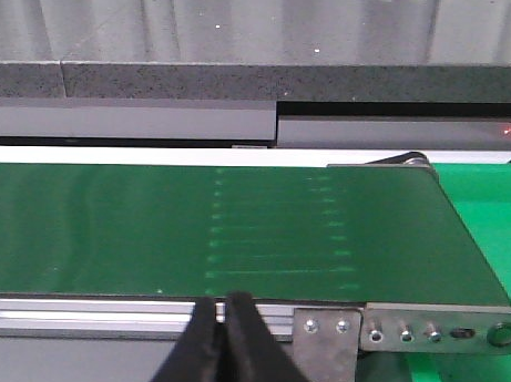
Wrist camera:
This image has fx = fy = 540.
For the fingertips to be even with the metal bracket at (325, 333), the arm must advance 5.4 in.
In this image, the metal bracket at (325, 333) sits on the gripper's right.
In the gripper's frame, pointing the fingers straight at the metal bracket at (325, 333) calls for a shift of 2.0 in to the right and 3.8 in down.
